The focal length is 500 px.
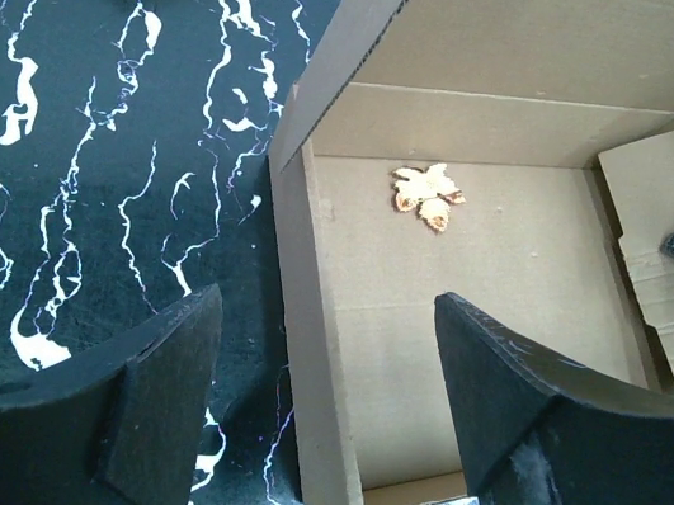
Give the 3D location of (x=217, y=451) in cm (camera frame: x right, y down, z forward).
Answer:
(-5.2, 8.7, 21.8)

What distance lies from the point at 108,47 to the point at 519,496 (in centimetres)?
28.6

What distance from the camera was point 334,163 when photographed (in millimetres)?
287

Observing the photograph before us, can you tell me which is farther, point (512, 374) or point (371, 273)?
point (371, 273)

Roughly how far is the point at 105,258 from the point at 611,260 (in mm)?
306

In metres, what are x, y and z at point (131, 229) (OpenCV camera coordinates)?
(-0.100, -0.011, 0.239)

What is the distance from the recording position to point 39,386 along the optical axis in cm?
7.0

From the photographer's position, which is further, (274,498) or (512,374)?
(274,498)

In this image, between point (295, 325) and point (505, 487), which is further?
point (295, 325)

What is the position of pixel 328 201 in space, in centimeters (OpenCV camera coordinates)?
(-0.5, -2.9, 28.0)

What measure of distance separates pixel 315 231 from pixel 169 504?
4.56 inches

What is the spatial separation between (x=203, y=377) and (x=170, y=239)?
0.430 ft

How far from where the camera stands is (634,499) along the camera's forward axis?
0.202 ft

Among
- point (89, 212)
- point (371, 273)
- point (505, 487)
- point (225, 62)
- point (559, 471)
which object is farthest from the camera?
point (225, 62)

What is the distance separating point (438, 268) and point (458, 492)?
11.7 cm

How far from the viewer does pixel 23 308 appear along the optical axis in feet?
0.697

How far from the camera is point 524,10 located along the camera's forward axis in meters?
0.186

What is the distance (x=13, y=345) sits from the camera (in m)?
0.207

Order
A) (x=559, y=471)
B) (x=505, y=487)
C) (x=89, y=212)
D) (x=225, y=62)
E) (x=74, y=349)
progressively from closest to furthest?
(x=559, y=471) → (x=505, y=487) → (x=74, y=349) → (x=89, y=212) → (x=225, y=62)

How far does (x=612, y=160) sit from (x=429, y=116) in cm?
14.0

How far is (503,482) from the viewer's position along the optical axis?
101 millimetres

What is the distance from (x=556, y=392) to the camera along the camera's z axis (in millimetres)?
77

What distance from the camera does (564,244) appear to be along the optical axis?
319 millimetres
